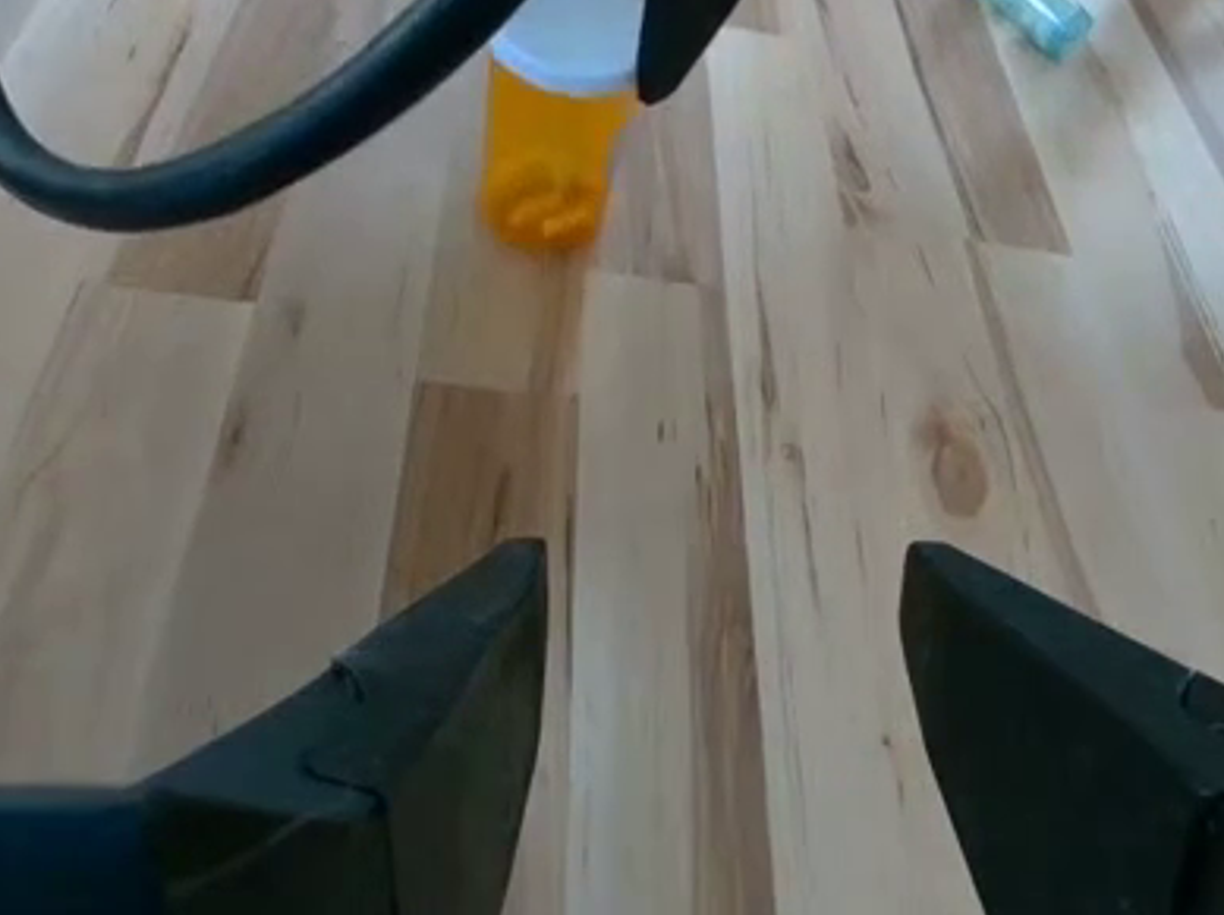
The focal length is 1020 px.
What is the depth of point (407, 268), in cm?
29.3
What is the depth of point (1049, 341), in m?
0.336
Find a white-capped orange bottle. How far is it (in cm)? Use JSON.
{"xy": [564, 45], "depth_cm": 25.9}
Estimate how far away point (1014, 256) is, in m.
0.359
